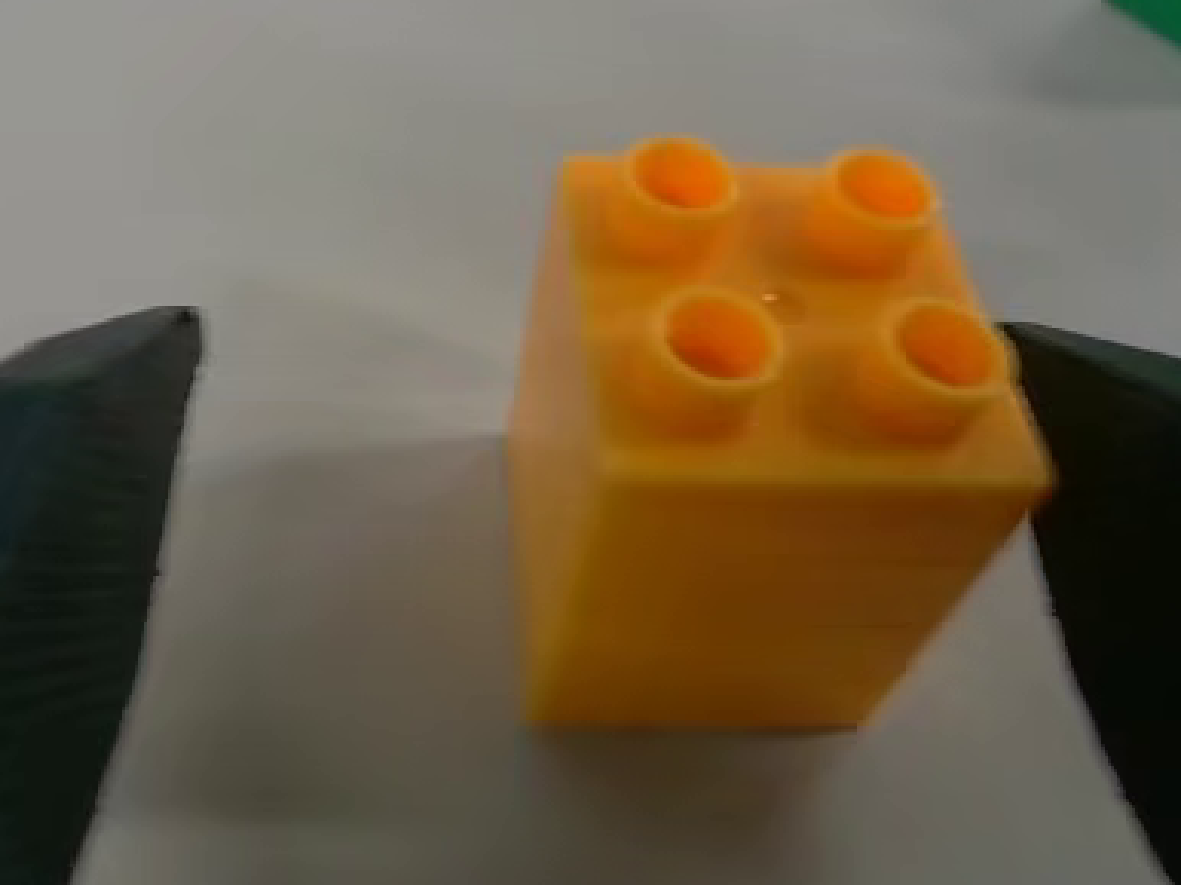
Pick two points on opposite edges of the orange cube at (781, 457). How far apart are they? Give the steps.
Physical size: about 4.5 cm
Endpoints: (781, 169), (781, 730)
Apparent size = 730 - 169 = 561 px
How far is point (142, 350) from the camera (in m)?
0.09
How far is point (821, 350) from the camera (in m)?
0.08
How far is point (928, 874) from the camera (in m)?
0.09
